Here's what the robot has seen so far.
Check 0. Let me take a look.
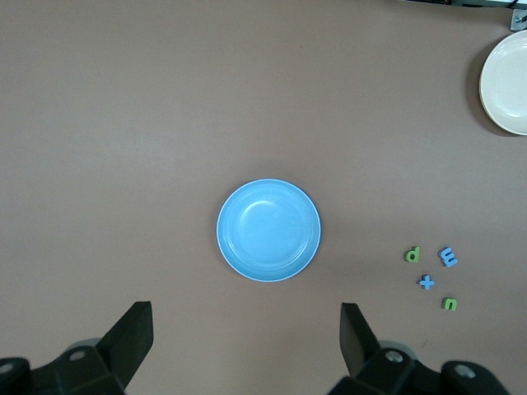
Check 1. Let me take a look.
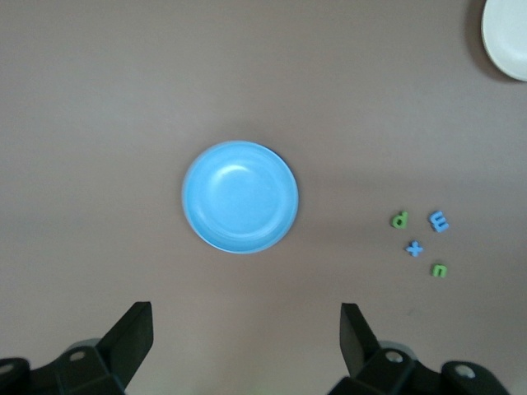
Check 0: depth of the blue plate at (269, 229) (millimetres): 634
